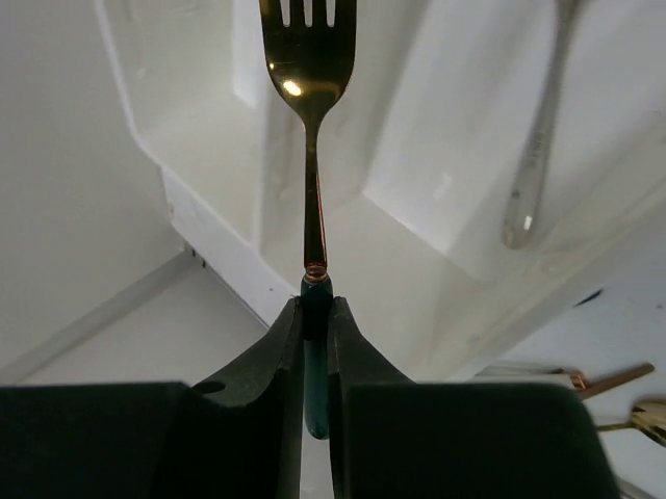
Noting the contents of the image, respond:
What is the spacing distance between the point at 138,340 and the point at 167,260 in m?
0.15

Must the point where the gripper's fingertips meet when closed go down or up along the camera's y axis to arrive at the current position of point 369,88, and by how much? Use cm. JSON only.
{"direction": "up", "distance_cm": 10.7}

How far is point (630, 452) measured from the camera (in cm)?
27.1

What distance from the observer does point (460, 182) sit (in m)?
0.24

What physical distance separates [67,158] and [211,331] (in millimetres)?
420

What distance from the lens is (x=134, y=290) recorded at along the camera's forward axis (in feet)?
2.47

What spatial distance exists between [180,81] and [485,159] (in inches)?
8.76

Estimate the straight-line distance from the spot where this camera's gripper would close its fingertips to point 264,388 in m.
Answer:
0.08

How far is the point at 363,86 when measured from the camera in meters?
0.21

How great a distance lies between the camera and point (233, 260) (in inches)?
23.04

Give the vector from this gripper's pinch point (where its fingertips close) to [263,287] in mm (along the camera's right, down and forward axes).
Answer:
(-92, 29, 414)

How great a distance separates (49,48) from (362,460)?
0.47 meters

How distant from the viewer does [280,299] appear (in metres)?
0.55

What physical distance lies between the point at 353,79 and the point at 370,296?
0.418ft

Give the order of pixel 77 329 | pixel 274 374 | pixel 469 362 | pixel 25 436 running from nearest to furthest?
pixel 25 436, pixel 274 374, pixel 469 362, pixel 77 329

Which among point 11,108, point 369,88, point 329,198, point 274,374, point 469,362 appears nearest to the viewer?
point 274,374

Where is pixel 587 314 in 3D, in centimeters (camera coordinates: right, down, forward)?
(14.6, 3.6, 23.6)

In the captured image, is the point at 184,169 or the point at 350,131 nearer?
the point at 350,131

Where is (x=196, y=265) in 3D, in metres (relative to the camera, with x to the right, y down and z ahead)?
(-0.288, 0.027, 0.852)

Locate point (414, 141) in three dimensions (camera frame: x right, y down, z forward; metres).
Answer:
(0.048, -0.066, 0.245)

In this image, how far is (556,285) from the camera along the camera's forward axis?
13.3 cm

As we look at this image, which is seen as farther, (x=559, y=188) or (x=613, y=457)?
(x=613, y=457)

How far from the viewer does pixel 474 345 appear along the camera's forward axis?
18.8 centimetres

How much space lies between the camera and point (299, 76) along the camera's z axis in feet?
0.40

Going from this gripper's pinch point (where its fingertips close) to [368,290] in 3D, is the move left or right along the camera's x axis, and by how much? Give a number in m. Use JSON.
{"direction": "right", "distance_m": 0.027}

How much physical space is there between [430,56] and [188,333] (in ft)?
2.30

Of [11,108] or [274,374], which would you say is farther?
[11,108]
